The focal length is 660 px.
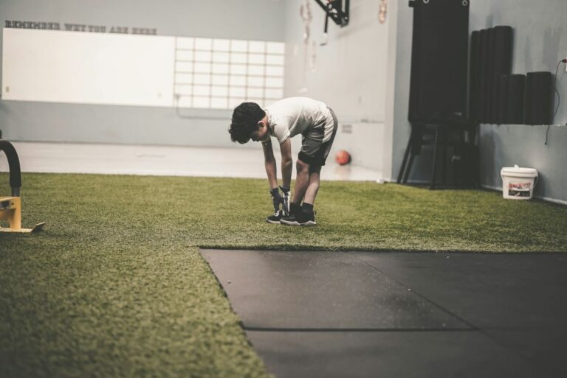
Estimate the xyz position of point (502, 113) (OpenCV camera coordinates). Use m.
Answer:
(1.86, -0.64, 5.64)

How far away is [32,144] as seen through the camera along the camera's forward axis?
11.0m

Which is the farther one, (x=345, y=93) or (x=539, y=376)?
(x=345, y=93)

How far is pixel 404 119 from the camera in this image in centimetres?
633

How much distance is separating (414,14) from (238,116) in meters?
3.30

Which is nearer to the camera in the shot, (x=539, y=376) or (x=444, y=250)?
(x=539, y=376)

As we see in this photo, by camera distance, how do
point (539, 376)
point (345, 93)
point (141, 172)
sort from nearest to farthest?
point (539, 376) < point (141, 172) < point (345, 93)

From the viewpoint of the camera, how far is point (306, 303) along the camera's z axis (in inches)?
79.7

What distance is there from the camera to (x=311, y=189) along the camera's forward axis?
357 centimetres

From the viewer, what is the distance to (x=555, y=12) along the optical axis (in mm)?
5109

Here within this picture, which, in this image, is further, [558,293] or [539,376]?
[558,293]

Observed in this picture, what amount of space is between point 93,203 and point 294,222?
133 cm

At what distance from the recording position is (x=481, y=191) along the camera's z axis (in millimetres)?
5832

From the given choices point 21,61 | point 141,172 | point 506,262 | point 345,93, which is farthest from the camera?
point 21,61

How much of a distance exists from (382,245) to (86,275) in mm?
1384

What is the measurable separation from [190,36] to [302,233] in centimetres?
1018

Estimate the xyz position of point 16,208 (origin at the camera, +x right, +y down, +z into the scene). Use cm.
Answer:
(-116, 9, 290)

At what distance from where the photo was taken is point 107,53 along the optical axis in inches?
490

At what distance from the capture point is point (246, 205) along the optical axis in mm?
4273

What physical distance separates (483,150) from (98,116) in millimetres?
8340

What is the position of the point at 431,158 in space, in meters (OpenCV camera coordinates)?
(1.42, -0.30, 6.39)

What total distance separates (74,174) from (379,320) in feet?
14.8

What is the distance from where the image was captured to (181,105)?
42.0 ft
